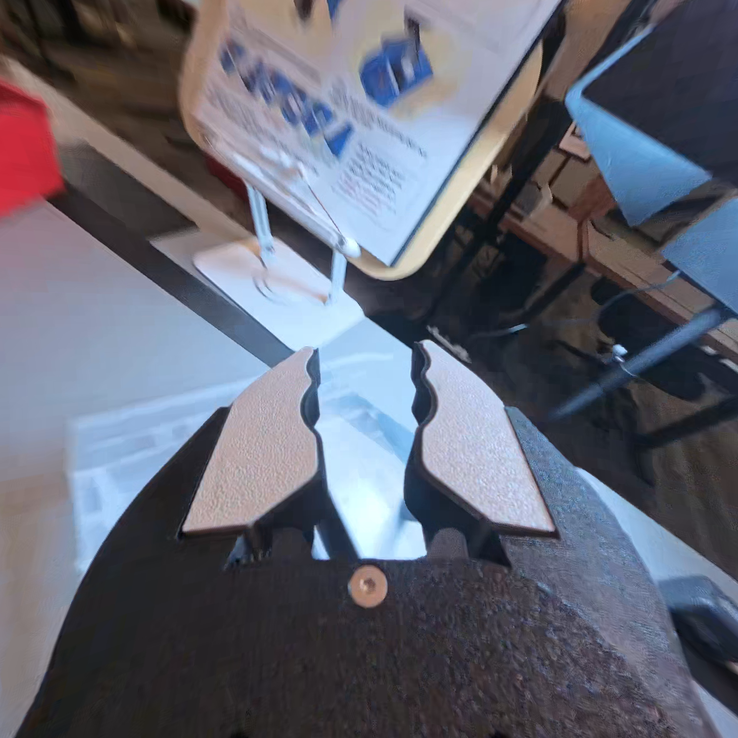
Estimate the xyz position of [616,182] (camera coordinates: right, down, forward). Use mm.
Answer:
(219, -165, 274)

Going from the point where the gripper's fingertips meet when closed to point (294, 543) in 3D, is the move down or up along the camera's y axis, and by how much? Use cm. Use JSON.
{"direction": "down", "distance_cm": 4.1}

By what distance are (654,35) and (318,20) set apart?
28.3 cm

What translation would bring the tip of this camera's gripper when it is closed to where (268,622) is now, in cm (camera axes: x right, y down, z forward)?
(-1.4, 4.6, -9.9)

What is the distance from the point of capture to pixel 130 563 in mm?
56

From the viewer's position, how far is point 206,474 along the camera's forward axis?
0.072 metres

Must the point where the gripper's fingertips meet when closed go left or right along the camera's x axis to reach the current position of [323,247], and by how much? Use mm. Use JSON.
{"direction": "left", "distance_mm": 167}

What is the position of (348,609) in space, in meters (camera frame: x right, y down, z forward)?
(-0.003, 0.036, 0.047)

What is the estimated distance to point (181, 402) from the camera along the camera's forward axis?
322mm

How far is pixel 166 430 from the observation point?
300mm

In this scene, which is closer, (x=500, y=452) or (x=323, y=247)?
(x=500, y=452)

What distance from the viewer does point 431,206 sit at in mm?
298

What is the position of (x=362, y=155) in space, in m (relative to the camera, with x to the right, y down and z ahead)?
(-0.006, -0.210, 0.306)

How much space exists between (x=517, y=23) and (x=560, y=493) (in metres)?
0.357

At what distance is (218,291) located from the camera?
434 mm

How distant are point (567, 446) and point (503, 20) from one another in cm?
182.4

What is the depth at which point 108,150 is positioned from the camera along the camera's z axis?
529 mm

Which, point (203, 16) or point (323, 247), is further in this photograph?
point (323, 247)

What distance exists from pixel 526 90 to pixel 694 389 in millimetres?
2044

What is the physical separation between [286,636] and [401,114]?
36.7cm

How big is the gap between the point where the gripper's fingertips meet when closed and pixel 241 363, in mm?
282

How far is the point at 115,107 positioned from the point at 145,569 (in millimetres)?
3039

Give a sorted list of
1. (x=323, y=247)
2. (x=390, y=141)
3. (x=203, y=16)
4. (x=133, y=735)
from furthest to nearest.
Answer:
(x=323, y=247)
(x=203, y=16)
(x=390, y=141)
(x=133, y=735)

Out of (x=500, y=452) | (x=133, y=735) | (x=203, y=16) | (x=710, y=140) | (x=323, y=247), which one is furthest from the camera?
(x=323, y=247)

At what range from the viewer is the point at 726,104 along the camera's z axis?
0.413ft

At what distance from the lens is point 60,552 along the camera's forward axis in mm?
226

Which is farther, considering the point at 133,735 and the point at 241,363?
the point at 241,363
